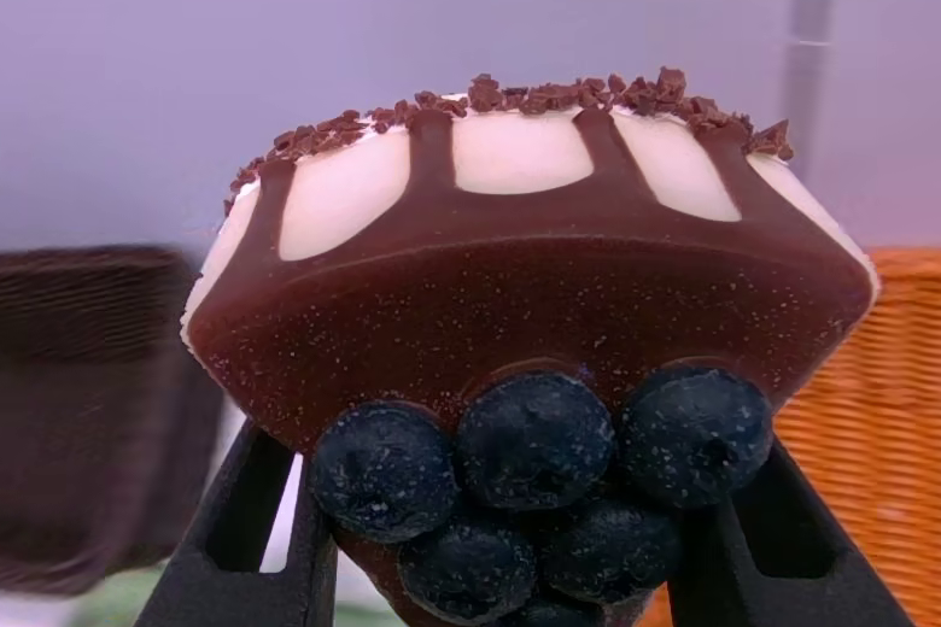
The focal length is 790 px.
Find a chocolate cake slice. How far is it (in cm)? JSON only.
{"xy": [535, 285], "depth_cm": 8.1}
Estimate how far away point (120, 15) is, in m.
0.30
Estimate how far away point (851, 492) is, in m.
0.37
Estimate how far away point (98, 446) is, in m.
0.53
